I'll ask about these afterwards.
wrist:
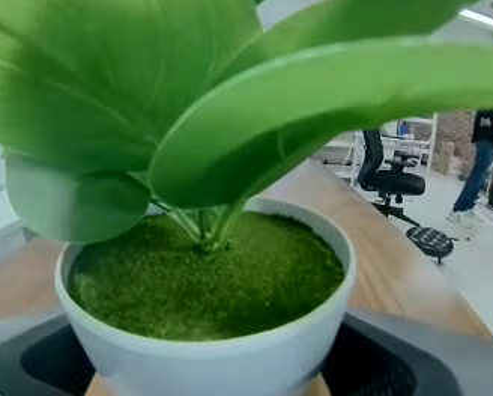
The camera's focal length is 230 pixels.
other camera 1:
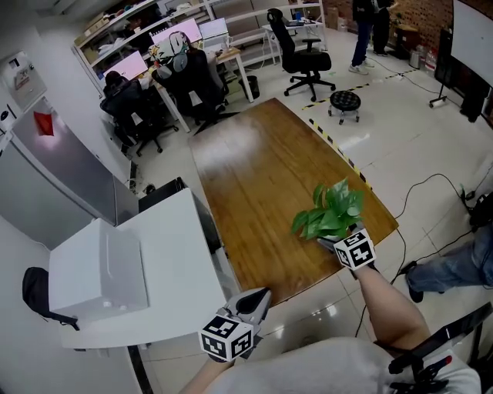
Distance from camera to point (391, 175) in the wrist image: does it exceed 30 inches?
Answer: yes
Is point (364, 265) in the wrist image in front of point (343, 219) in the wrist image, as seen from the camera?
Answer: yes
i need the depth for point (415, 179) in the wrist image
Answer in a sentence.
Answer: The camera sees point (415, 179) in the wrist image at a depth of 71.3 inches.
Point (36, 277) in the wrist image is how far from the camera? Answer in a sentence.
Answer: The camera is separated from point (36, 277) in the wrist image by 8.0 inches.
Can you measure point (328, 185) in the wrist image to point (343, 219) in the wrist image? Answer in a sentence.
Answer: The estimated distance from point (343, 219) in the wrist image to point (328, 185) in the wrist image is 8.0 inches.
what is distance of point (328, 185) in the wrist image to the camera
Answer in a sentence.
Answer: Along the camera's viewing axis, point (328, 185) in the wrist image is 22.8 inches out.
